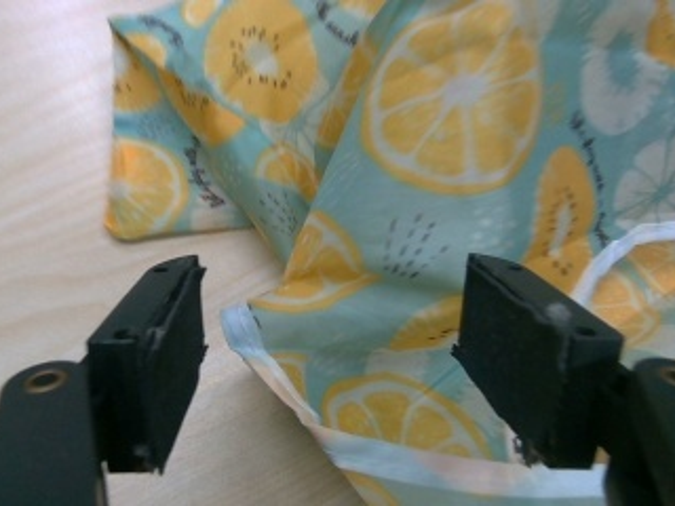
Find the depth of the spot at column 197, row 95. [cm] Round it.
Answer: approximately 18 cm
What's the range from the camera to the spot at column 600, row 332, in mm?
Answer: approximately 72 mm
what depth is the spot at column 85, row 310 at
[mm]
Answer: approximately 158 mm
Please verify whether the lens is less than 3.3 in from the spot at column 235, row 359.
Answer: no
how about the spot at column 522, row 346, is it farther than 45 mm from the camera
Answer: yes
